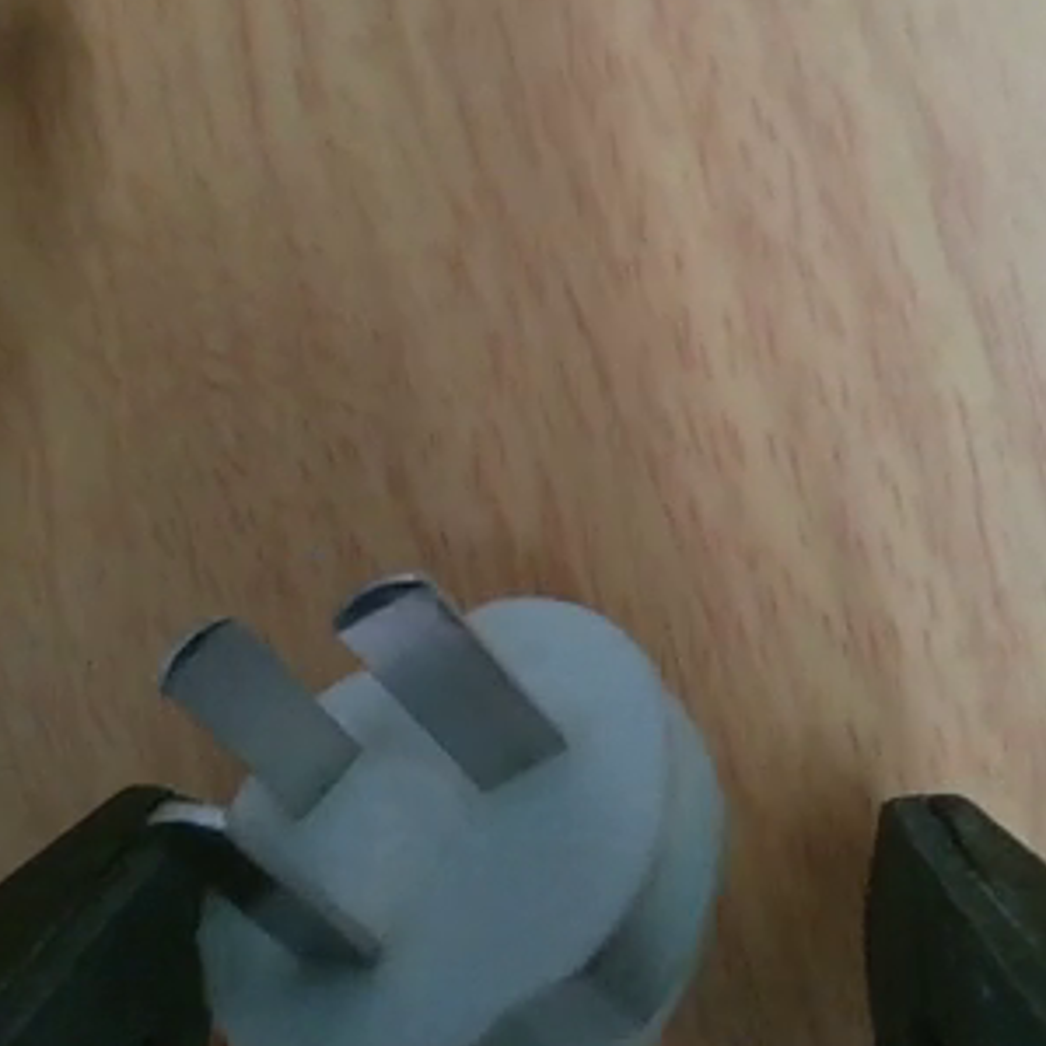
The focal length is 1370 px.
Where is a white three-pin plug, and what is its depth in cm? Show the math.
Position in the image: (446, 900)
Edges: (203, 908), (710, 895)
Size in the image = sqrt((710 - 203)^2 + (908 - 895)^2) = 507 px
True size ≈ 3.3 cm
Depth = focal length * true size / size in the image = 1370 * 3.3 / 507 = 8.9 cm
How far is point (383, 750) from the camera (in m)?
0.091
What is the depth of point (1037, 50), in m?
0.102
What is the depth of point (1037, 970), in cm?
7.2
